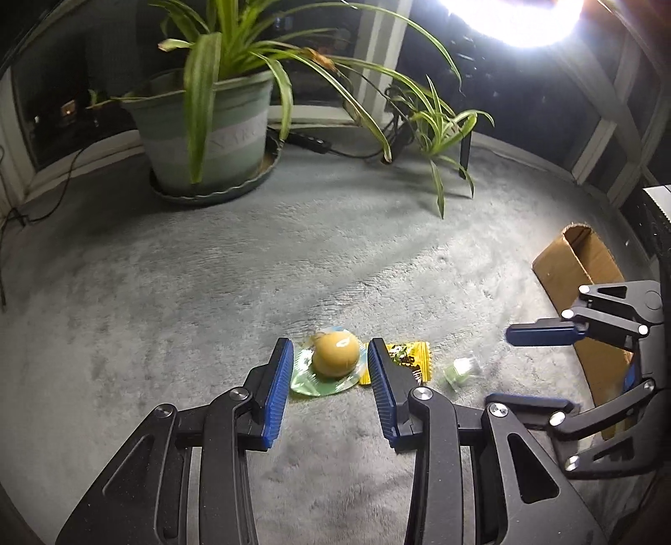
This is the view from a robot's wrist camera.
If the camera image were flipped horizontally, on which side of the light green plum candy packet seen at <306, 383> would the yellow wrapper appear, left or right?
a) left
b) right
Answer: a
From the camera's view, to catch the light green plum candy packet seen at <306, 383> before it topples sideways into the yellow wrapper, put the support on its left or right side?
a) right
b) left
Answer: a
